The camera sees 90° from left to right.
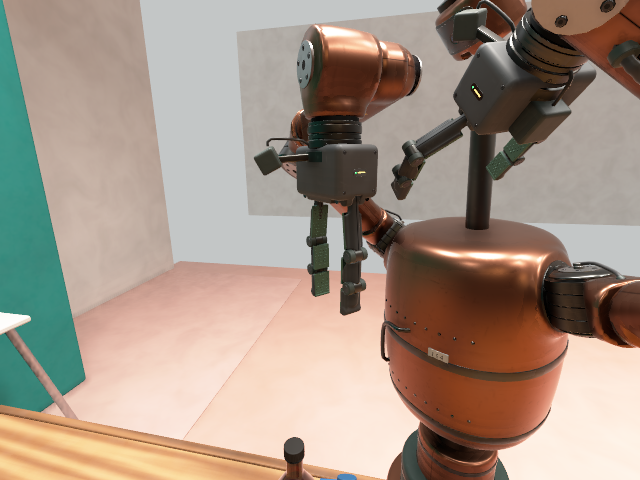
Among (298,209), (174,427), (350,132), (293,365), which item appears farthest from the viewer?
(298,209)

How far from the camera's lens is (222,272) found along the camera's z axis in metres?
4.29

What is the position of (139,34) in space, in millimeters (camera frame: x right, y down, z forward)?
(-2087, -2376, 3710)

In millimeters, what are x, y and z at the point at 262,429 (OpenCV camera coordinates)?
(-320, 1055, 1786)

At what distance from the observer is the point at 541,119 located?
10.86 inches

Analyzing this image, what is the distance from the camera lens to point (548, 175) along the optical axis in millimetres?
6945

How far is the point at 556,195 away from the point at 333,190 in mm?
8468

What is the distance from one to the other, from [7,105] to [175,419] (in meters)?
1.93

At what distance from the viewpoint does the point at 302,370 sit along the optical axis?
2.28 meters

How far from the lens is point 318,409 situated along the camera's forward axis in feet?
6.31

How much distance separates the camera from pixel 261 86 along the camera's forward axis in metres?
7.79

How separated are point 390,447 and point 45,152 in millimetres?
3461

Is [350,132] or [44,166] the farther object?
[44,166]

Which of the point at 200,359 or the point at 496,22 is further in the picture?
the point at 200,359

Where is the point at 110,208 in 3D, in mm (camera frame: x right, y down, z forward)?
(-2236, -336, 3424)

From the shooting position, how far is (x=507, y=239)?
65.9cm

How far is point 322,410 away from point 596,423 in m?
1.54

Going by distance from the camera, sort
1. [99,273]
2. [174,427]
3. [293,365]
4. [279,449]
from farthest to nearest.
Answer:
[99,273]
[293,365]
[174,427]
[279,449]

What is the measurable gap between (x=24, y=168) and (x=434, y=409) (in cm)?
230.2

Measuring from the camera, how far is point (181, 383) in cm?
215.4

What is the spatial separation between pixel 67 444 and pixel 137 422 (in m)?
1.25

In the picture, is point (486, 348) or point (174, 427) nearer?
point (486, 348)

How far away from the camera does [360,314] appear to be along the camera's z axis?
308.9cm
